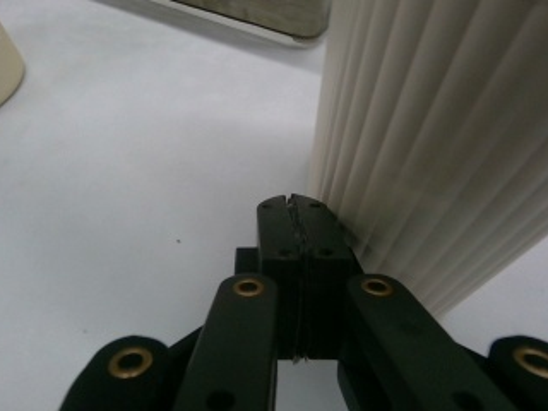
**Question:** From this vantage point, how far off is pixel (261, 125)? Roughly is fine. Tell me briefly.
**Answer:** Estimated at 7 in.

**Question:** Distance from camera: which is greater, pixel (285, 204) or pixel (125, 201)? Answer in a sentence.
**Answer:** It would be pixel (125, 201).

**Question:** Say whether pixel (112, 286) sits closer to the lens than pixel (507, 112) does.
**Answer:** nope

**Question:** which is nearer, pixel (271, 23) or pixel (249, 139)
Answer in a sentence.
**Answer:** Pixel (249, 139) is the nearer one.

